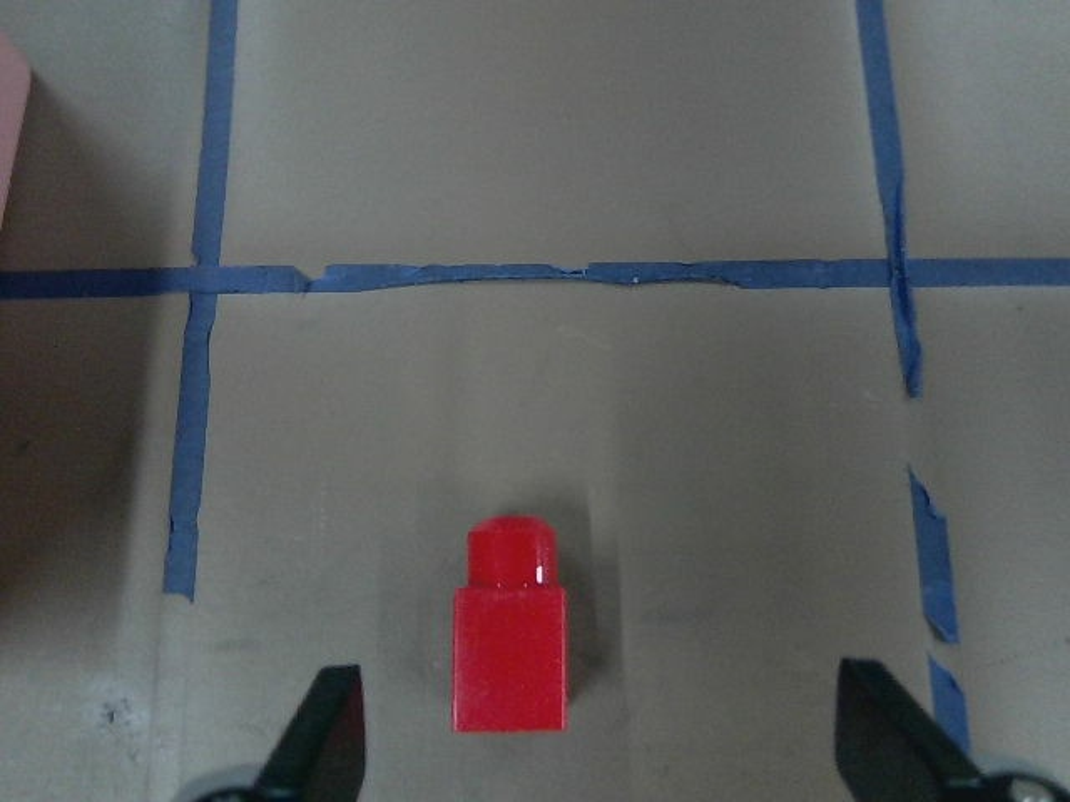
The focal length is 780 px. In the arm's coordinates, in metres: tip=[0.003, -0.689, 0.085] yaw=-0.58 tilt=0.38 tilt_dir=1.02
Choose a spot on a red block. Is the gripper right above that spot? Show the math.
Red block: at (510, 605)
Going straight down, the gripper lands at: (582, 659)
Gap right in the picture ≈ -0.020 m
Gap up in the picture ≈ 0.016 m
Picture right, in the arm's axes = (cos(yaw), sin(yaw)) = (cos(-0.58), sin(-0.58)) = (0.836, -0.548)
Picture up, in the arm's axes = (-sin(yaw), cos(yaw)) = (0.548, 0.836)
Move = gap right · picture right + gap up · picture up = -0.020 · (0.836, -0.548) + 0.016 · (0.548, 0.836) = (-0.008, 0.024) m
Goal = tip + move = (0.003, -0.689) + (-0.008, 0.024) = (-0.005, -0.665) m
Length of the move = √((-0.008)² + 0.024²) = 0.025 m
Lined up (within 0.02 m)? 0.025 ≥ 0.02, so no
